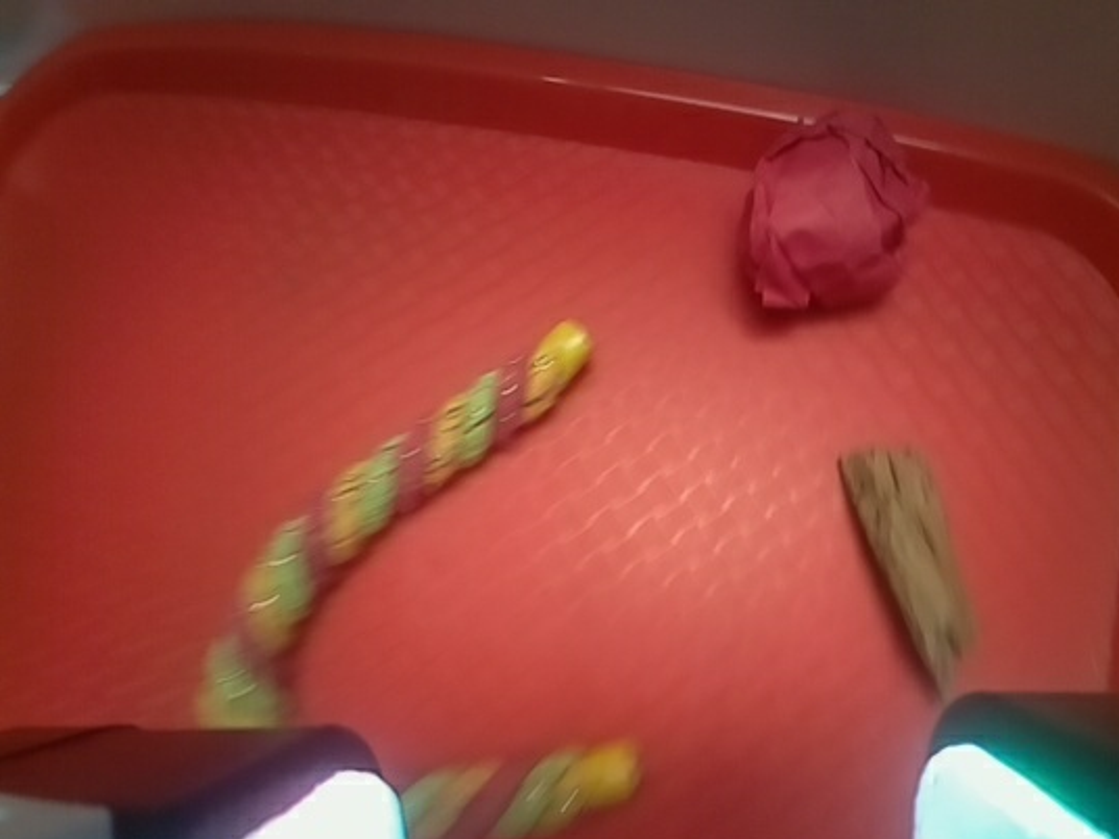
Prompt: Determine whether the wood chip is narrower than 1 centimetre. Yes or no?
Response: no

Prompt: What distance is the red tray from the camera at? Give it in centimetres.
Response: 20.3 centimetres

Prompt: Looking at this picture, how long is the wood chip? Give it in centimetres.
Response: 6.1 centimetres

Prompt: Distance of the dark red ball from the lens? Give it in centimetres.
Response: 16.7 centimetres

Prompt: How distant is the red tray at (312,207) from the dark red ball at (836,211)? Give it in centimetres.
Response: 15.3 centimetres

